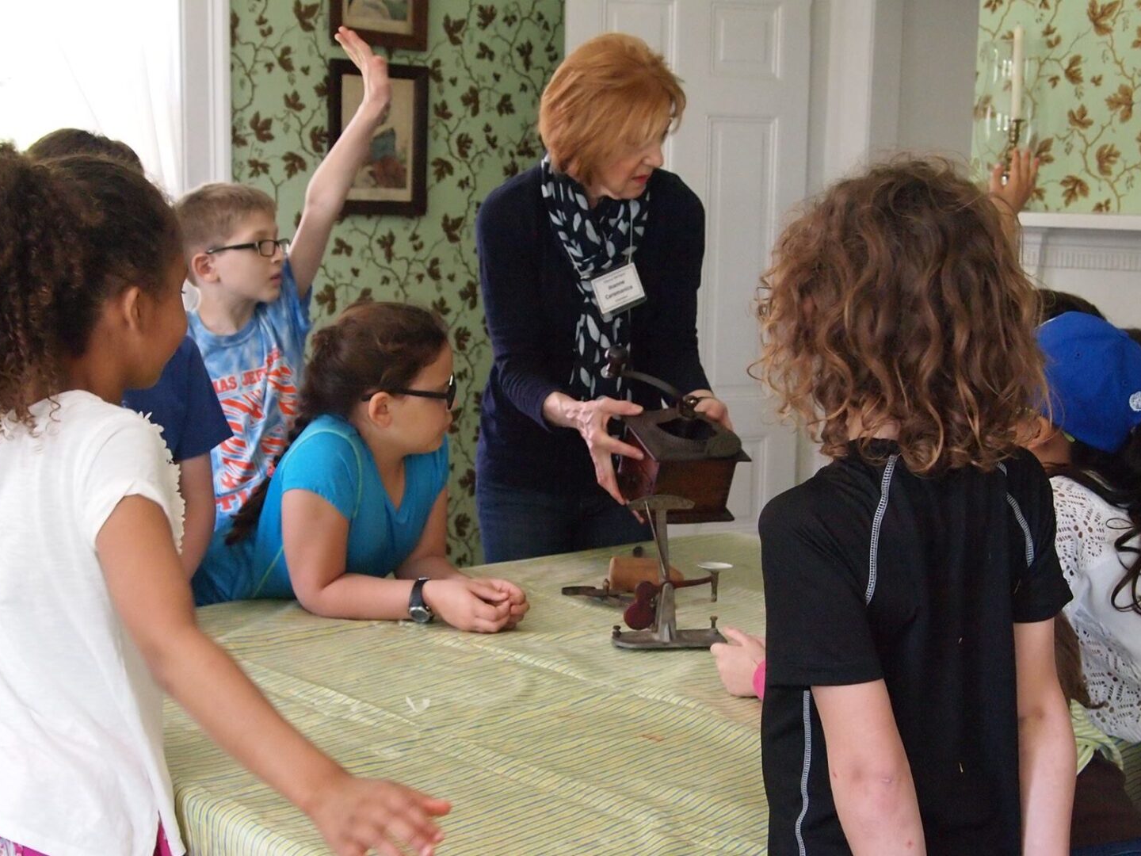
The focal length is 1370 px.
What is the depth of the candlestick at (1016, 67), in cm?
418.0
